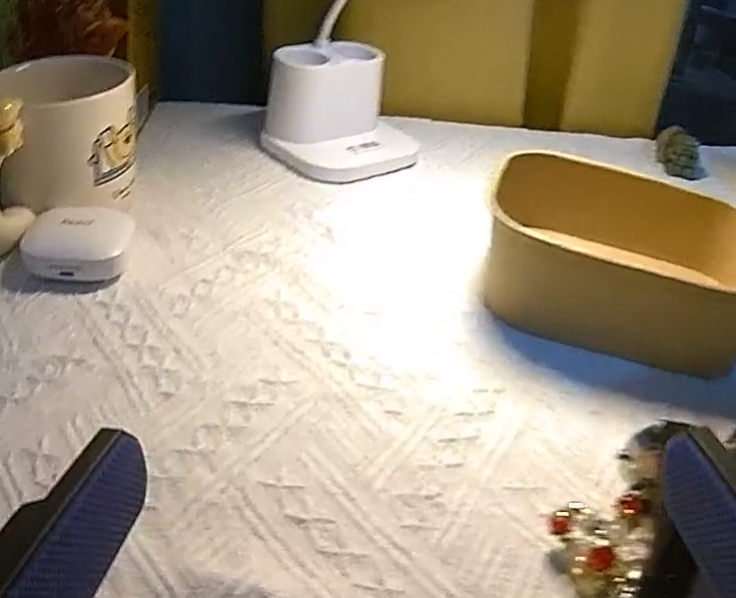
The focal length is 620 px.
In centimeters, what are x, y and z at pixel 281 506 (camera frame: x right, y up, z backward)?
(-3.1, -7.3, -20.7)

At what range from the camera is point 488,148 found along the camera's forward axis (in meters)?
0.50

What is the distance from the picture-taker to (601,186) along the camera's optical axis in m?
0.35

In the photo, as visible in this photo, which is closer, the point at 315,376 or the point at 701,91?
the point at 315,376

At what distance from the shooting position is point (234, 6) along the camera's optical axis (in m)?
0.51

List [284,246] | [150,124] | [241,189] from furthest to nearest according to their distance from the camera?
[150,124], [241,189], [284,246]

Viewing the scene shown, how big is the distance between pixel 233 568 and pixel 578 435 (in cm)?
15.0

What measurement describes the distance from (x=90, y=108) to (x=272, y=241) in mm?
127

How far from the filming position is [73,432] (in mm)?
217

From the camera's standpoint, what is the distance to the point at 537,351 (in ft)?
0.95

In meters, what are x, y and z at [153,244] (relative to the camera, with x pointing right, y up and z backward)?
(-0.120, 0.029, -0.328)

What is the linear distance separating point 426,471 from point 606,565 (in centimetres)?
7.7

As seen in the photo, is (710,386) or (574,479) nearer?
(574,479)

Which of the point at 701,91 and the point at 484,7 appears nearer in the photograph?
the point at 484,7

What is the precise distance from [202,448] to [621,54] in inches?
19.85

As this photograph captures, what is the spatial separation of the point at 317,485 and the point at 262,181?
24.4 cm

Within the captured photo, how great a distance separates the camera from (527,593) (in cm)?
18.5

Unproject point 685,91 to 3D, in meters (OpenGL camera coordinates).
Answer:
(0.523, 0.337, -0.878)

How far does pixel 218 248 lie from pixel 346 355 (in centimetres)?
10.6

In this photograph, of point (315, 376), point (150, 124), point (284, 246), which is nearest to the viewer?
point (315, 376)

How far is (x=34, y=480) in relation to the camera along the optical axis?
0.20m

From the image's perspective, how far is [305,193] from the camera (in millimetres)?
397

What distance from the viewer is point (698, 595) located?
18.1 centimetres
